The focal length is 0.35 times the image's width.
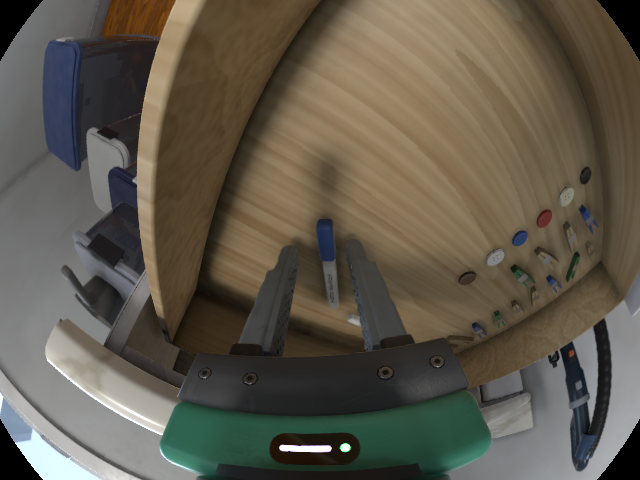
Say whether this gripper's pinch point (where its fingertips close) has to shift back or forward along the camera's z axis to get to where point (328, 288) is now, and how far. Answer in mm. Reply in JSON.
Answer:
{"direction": "forward", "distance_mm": 62}

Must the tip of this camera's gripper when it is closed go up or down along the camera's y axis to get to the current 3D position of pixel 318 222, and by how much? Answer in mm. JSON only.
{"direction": "up", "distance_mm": 23}

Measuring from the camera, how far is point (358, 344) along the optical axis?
1.200 feet

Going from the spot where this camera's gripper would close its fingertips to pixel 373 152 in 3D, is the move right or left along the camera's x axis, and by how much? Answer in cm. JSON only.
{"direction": "right", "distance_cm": 3.5}

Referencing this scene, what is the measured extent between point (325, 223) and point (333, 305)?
12.0 centimetres

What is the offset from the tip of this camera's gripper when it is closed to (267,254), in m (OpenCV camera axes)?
(-0.055, 0.005, 0.053)

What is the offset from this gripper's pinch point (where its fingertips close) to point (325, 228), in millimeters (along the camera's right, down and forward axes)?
(3, -18, 5)

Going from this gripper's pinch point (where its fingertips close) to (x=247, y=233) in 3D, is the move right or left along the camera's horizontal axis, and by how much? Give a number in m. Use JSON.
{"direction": "left", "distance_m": 0.071}

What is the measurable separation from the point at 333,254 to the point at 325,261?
0.014 meters

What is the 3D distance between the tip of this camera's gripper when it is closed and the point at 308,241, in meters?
0.037

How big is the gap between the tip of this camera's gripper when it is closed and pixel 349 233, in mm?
36

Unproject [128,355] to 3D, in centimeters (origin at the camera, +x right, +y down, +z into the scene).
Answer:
(-15.7, 9.5, 11.5)

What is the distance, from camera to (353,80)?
0.353ft

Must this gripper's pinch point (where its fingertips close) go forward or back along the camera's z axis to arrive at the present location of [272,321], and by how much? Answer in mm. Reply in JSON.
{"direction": "back", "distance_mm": 79}

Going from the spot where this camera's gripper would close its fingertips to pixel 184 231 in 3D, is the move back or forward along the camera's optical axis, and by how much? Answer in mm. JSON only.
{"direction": "back", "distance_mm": 44}

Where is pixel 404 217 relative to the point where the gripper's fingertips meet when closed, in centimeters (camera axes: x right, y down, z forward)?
(6.8, -2.8, 0.5)

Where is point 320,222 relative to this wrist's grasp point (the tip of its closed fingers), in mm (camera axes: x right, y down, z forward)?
(-1, -23, 8)

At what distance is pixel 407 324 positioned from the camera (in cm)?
30.0

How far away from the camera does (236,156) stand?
0.150 meters
